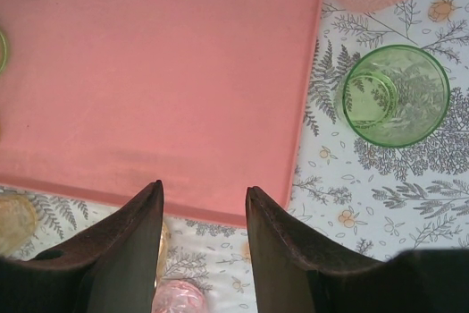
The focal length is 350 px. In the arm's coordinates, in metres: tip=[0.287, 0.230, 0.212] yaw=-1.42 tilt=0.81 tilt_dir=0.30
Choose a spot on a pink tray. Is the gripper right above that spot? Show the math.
Pink tray: at (159, 64)
Going straight down, the gripper lands at: (239, 153)
Gap right in the picture ≈ -0.079 m
Gap up in the picture ≈ 0.087 m
Picture right, in the arm's axes = (cos(yaw), sin(yaw)) = (cos(-1.42), sin(-1.42)) = (0.150, -0.989)
Picture up, in the arm's axes = (-sin(yaw), cos(yaw)) = (0.989, 0.150)
Move = gap right × picture right + gap up × picture up = -0.079 × (0.150, -0.989) + 0.087 × (0.989, 0.150) = (0.074, 0.091) m
Target = tip + move = (0.287, 0.230) + (0.074, 0.091) = (0.361, 0.321) m
Length of the move = √(0.074² + 0.091²) = 0.117 m
Lined up (within 0.02 m)? 0.117 ≥ 0.02, so no
